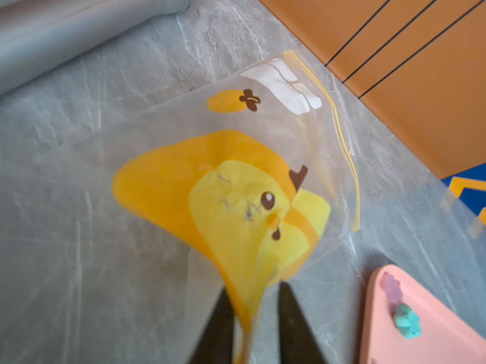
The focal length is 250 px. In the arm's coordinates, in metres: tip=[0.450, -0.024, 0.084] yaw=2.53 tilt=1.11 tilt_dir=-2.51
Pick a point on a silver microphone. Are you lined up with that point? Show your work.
Silver microphone: pixel (48, 19)
Spot straight below the gripper: (258, 295)
Gap right in the picture ≈ -0.113 m
Gap up in the picture ≈ 0.126 m
Picture right, in the arm's axes = (cos(yaw), sin(yaw)) = (cos(2.53), sin(2.53)) = (-0.819, 0.574)
Picture up, in the arm's axes = (-sin(yaw), cos(yaw)) = (-0.574, -0.819)
Move = gap right × picture right + gap up × picture up = -0.113 × (-0.819, 0.574) + 0.126 × (-0.574, -0.819) = (0.020, -0.168) m
New position = tip + move = (0.450, -0.024) + (0.020, -0.168) = (0.470, -0.192) m
Length of the move = √(0.020² + (-0.168)²) = 0.169 m
Lined up (within 0.02 m)? 0.169 ≥ 0.02, so no
